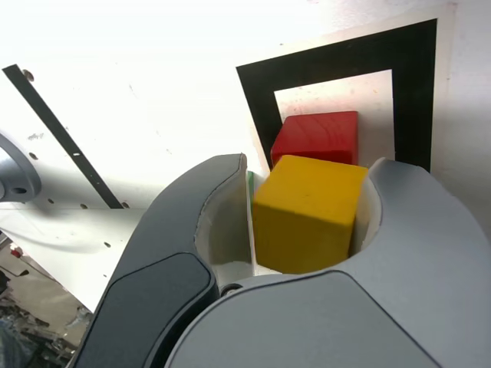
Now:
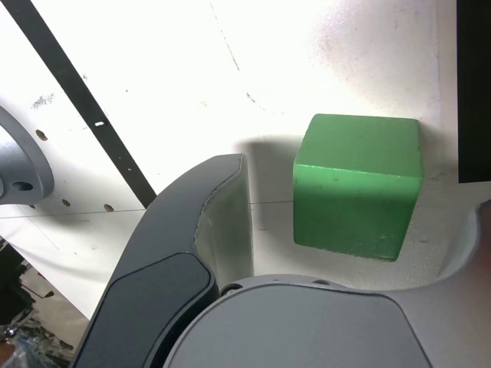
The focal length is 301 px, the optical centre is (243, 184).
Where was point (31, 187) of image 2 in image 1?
[25, 191]
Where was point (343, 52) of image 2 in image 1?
[211, 137]
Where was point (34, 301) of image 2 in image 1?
[8, 280]
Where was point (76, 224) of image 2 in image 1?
[58, 216]
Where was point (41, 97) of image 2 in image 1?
[34, 134]
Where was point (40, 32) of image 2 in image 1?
[36, 100]
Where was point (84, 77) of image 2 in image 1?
[66, 128]
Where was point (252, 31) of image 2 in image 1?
[164, 120]
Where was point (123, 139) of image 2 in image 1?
[93, 165]
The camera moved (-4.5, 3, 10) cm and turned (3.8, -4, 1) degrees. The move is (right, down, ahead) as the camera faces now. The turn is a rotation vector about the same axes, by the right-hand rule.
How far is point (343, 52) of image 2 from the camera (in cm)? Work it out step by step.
Same point in image 1: (211, 137)
Lens distortion: small
With the camera's turn undone = (211, 137) rotated by (-3.8, 4, -1) degrees = (232, 158)
Disparity in x = 232 - 343 = -111 px
Pixels from centre = 232 - 243 = -11 px
Depth = (focal length · move right - pixels from centre · move ahead) / disparity = (301 · (-4.5) - (-11) · 10) / (-111) = (-1354.5 - (-110)) / (-111) = -1244.5 / (-111) = 11.2 cm
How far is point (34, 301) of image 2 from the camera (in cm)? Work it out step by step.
Same point in image 1: (8, 280)
Lens distortion: small
With the camera's turn undone = (8, 280) rotated by (-3.8, 4, -1) degrees = (37, 301)
Disparity in x = 37 - 34 = 3 px, too small to triangulate
Estimated depth ≈ 198.4 cm
